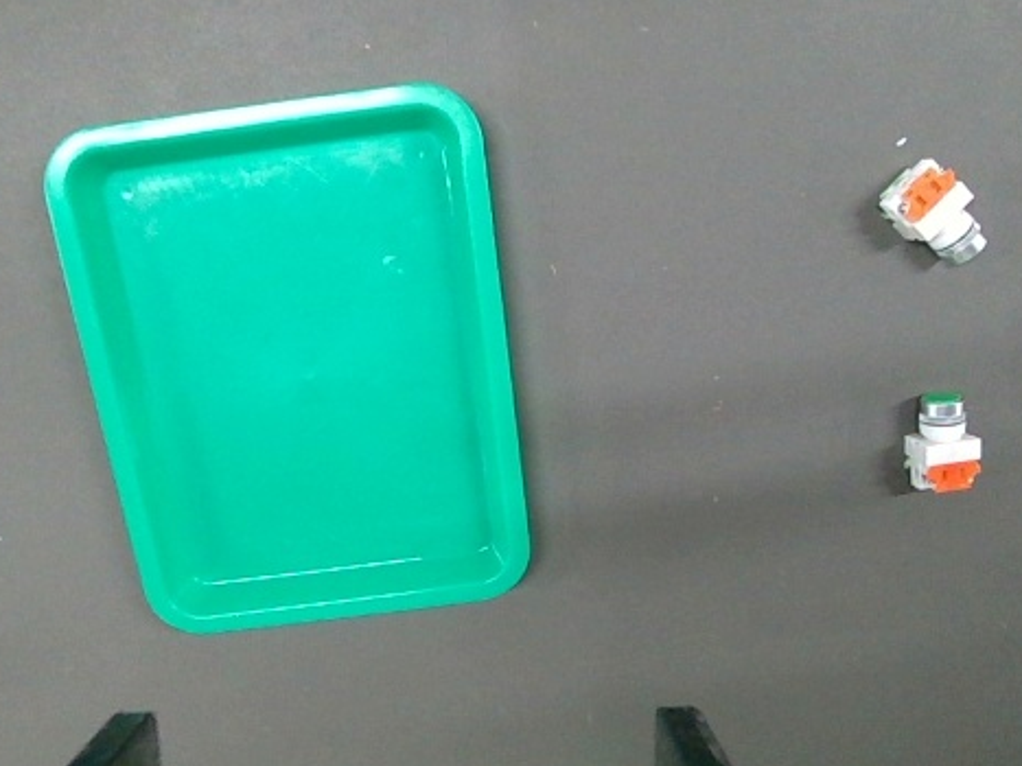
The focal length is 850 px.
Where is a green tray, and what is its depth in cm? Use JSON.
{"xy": [279, 265], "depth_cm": 54.3}
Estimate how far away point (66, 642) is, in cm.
61.3
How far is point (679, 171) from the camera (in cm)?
53.1
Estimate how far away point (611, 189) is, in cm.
53.4
